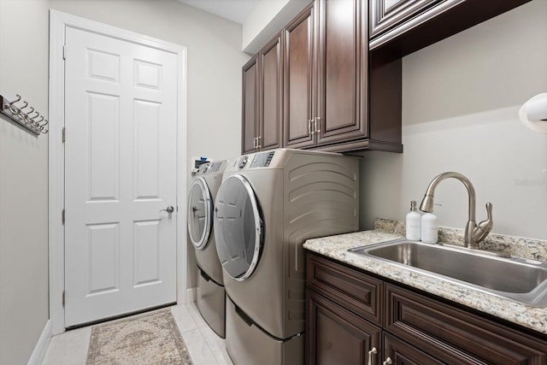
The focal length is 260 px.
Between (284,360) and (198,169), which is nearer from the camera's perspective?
(284,360)

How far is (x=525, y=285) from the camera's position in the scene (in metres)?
1.00

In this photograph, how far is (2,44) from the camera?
1.24m

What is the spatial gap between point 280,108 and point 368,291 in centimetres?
148

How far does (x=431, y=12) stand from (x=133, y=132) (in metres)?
2.29

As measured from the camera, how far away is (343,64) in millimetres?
1496

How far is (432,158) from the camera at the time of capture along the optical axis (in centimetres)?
145

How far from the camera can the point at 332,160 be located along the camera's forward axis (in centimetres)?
154

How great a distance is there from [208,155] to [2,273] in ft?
5.65

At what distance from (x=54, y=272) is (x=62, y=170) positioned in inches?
31.3

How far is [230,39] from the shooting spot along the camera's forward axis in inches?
109

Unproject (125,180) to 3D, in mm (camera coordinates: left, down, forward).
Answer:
(1310, -15, 2254)

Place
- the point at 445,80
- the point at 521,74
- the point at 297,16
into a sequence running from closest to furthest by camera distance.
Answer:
the point at 521,74
the point at 445,80
the point at 297,16

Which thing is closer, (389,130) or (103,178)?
(389,130)

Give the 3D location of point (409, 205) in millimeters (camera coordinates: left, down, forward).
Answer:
(-824, 139, 1542)

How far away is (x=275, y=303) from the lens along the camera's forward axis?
1296 millimetres

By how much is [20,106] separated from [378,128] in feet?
6.78

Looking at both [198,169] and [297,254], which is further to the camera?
[198,169]

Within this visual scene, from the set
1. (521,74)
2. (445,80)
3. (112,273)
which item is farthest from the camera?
(112,273)

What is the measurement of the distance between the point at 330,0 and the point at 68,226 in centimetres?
254

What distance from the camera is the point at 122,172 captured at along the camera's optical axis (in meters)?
2.24

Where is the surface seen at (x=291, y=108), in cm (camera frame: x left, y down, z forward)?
(-14, -56, 192)

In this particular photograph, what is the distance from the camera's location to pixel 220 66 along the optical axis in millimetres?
2709
